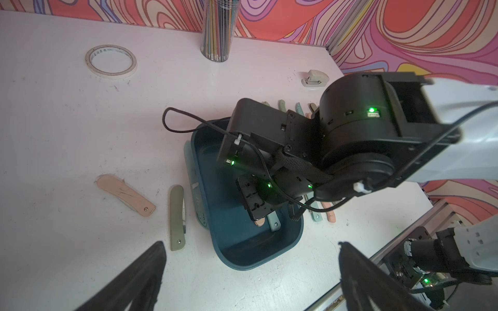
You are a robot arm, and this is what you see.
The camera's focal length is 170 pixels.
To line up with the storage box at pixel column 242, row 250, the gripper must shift left.
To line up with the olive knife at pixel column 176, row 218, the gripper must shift left.
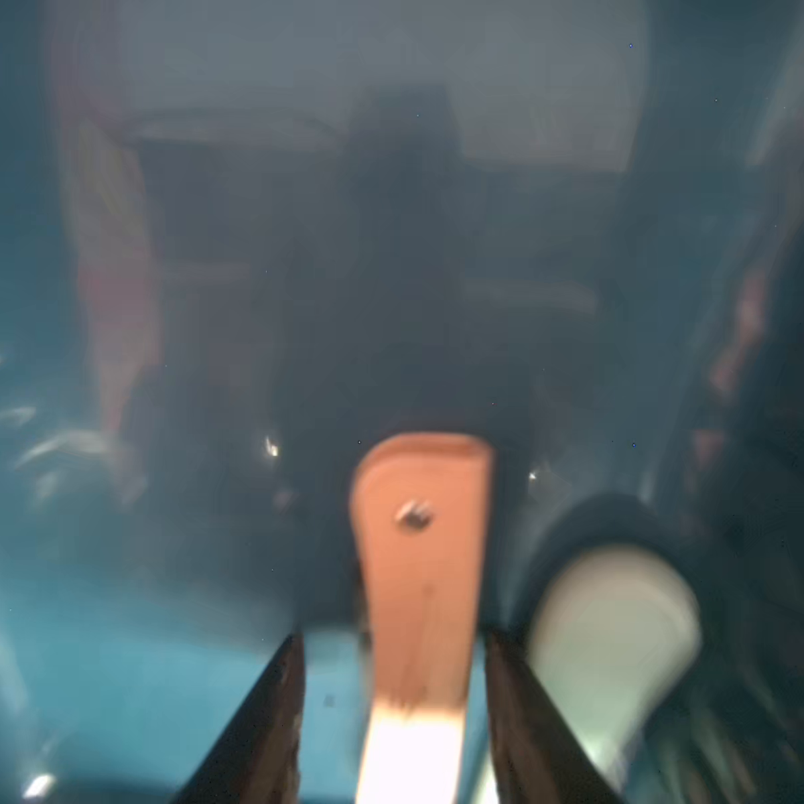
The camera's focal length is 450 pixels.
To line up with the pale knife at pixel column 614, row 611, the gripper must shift right.
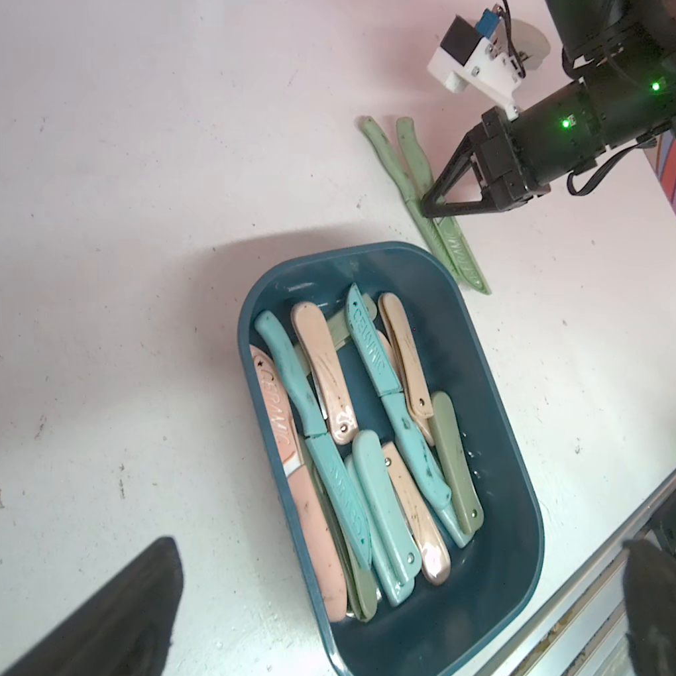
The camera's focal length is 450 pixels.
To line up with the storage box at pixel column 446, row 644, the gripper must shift right.
